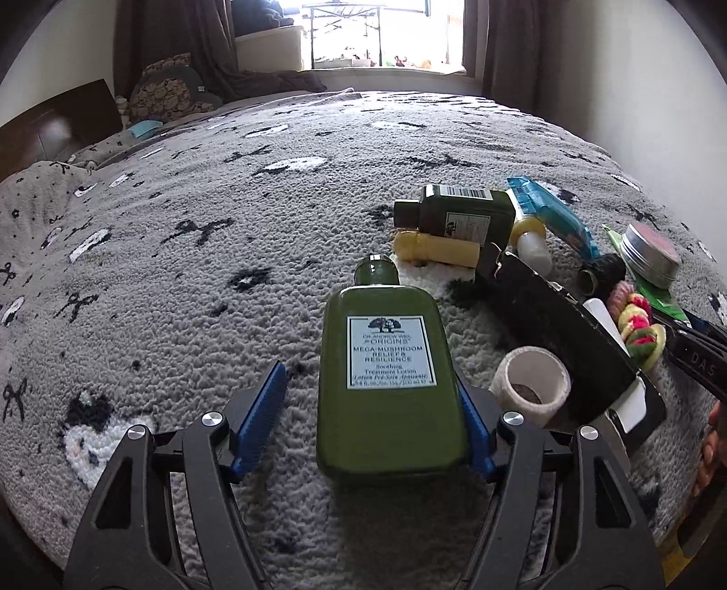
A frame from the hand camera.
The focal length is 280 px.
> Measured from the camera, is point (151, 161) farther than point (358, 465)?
Yes.
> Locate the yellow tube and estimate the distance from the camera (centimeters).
(436, 246), 17.4 cm
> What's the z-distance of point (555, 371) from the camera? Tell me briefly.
It's roughly 9.7 cm from the lens.
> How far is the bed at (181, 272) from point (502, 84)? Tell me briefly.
The distance is about 177.6 cm.
